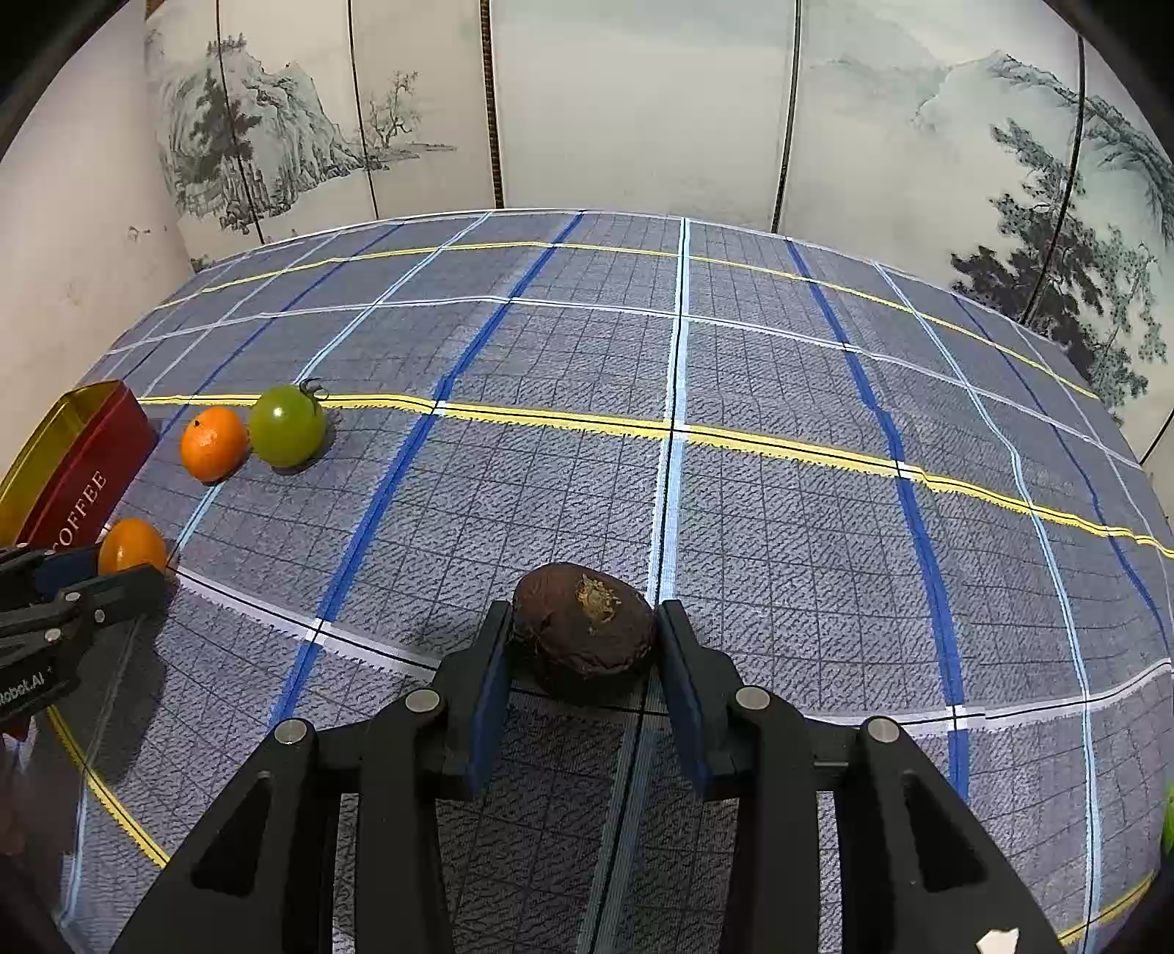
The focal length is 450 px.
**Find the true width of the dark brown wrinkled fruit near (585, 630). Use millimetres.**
34 millimetres

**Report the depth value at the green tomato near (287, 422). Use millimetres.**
152 millimetres

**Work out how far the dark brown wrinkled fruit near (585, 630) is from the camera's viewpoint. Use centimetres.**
10 centimetres

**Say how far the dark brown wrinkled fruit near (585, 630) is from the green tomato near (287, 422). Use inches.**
6 inches

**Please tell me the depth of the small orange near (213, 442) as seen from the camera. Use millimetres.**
155 millimetres

